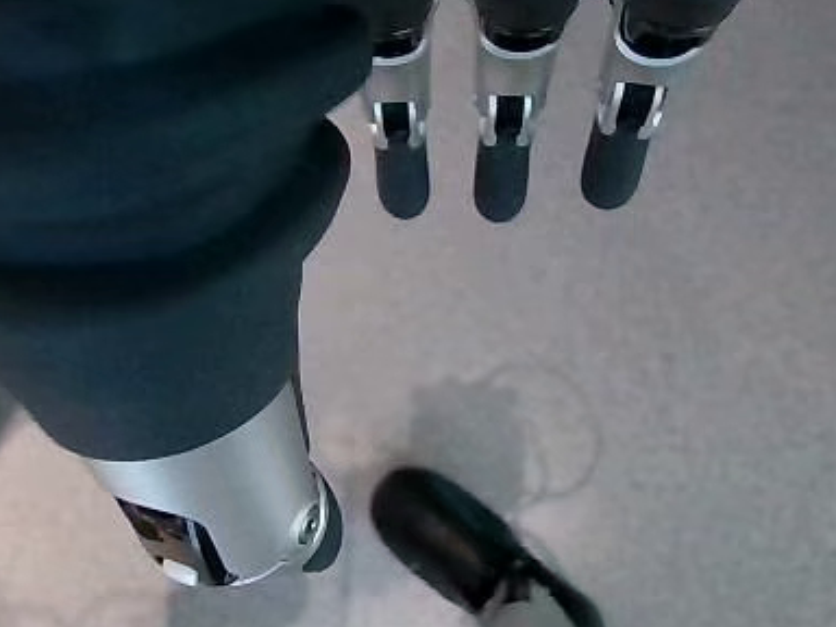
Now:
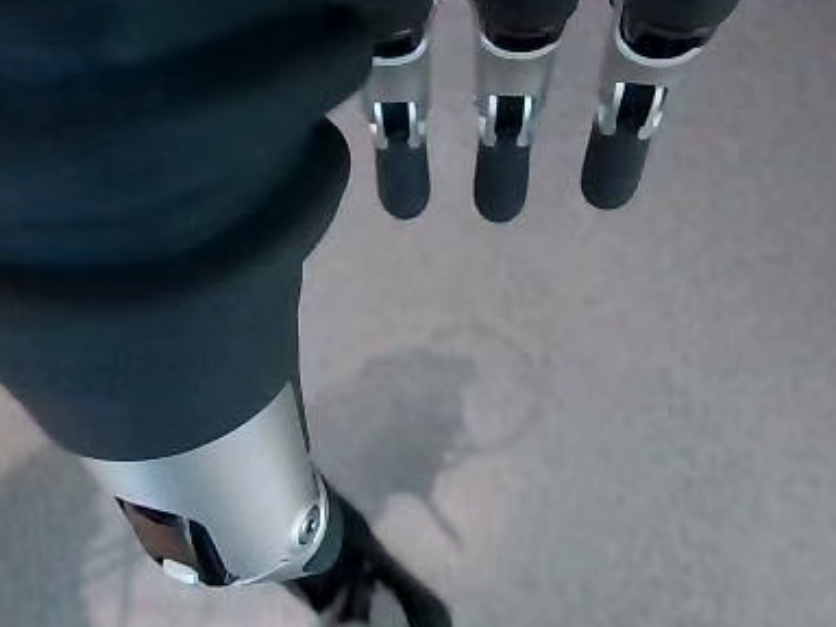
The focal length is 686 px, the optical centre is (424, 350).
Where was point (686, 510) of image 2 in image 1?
[827, 493]
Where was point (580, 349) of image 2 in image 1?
[698, 342]
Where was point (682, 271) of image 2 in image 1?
[793, 256]
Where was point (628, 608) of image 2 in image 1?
[778, 595]
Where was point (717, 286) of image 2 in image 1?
[832, 268]
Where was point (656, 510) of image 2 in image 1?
[796, 495]
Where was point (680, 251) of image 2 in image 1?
[789, 237]
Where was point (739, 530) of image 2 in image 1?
out of view
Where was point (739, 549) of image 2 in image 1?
out of view
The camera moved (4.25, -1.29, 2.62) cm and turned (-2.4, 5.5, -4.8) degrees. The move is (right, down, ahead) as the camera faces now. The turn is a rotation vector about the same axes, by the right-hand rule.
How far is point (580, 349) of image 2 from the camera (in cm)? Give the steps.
In image 1: (698, 342)
Lens distortion: small
With the camera's turn undone = (698, 342) rotated by (2.4, -5.5, 4.8) degrees = (625, 334)
Disparity in x = 625 − 580 = 45 px
Pixels from centre = 625 − 424 = 201 px
Depth = (focal length × move right − pixels from centre × move ahead) / disparity = (686 × 4.25 − 201 × 2.62) / 45 = (2915.5 − 526.62) / 45 = 2388.88 / 45 = 53.1 cm
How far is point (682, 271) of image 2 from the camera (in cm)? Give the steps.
In image 1: (793, 256)
Lens distortion: small
With the camera's turn undone = (793, 256) rotated by (2.4, -5.5, 4.8) degrees = (721, 259)
Disparity in x = 721 − 682 = 39 px
Pixels from centre = 721 − 424 = 297 px
Depth = (focal length × move right − pixels from centre × move ahead) / disparity = (686 × 4.25 − 297 × 2.62) / 39 = (2915.5 − 778.14) / 39 = 2137.36 / 39 = 54.8 cm
